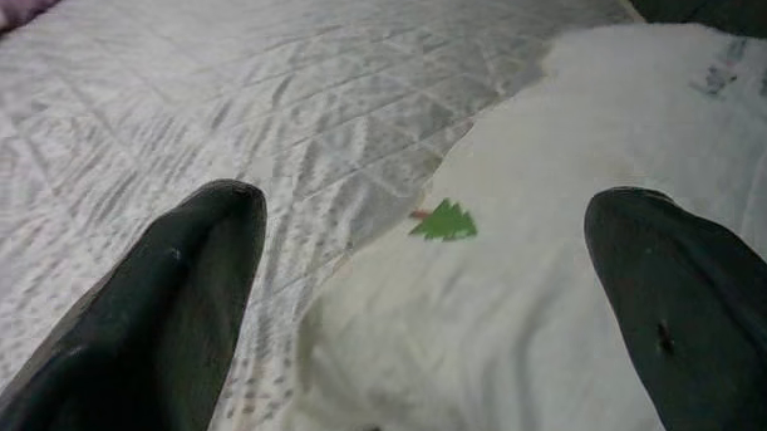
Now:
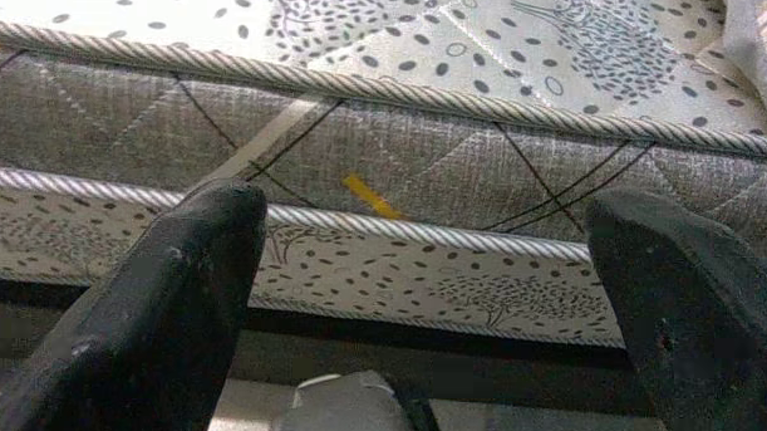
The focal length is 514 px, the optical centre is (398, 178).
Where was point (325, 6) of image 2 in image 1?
out of view
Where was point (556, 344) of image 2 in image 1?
out of view
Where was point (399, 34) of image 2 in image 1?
out of view
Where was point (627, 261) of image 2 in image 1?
on the gripper
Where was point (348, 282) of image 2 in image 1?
out of view
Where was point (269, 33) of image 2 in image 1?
out of view
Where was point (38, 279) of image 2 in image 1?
out of view
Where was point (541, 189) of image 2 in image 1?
out of view
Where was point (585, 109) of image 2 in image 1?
out of view
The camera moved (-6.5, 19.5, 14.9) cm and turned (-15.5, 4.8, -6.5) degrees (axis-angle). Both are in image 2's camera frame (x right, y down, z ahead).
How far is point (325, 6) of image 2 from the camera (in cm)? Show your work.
In image 1: out of view, so can't triangulate
Depth ≈ 24.3 cm
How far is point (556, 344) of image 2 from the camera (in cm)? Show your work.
In image 1: out of view, so can't triangulate
Depth ≈ 37.4 cm
